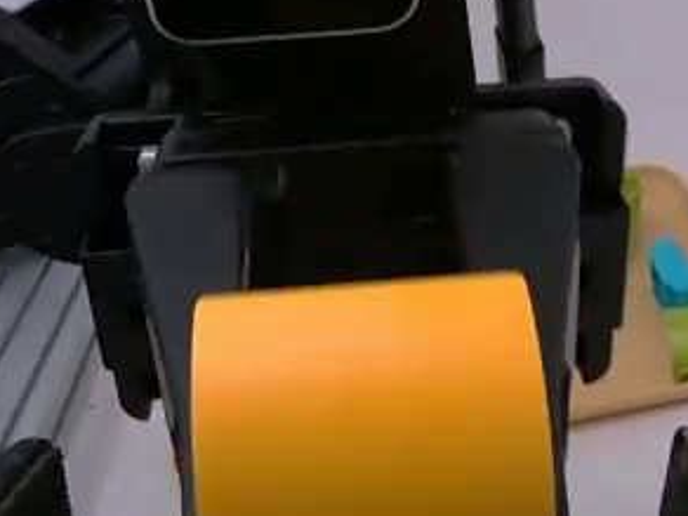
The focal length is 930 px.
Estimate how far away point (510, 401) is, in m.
0.080
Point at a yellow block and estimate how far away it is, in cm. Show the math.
Position in the image: (371, 434)
Endpoints: (196, 506), (551, 483)
Size in the image = √((551 − 196)² + (506 − 483)²) = 356 px
Real size ≈ 3.1 cm
Depth = focal length × real size / size in the image = 930 × 3.1 / 356 = 8.1 cm
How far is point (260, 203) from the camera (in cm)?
15.5
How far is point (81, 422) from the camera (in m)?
0.633
